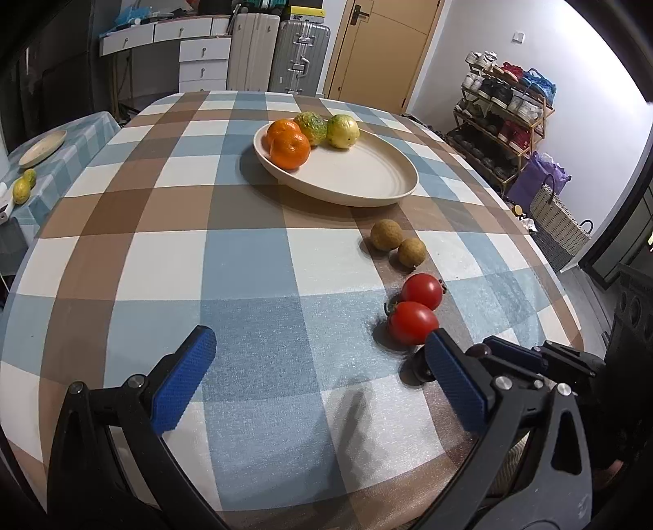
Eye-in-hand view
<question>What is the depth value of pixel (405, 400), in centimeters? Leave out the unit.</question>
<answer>14.7</answer>
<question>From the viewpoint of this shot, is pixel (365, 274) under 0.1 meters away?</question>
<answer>no</answer>
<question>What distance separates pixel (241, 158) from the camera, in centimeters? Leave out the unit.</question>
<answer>30.0</answer>
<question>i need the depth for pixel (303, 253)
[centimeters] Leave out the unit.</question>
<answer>21.6</answer>
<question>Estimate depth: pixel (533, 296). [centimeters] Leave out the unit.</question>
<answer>25.8</answer>
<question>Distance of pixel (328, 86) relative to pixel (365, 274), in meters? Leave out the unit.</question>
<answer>2.741</answer>
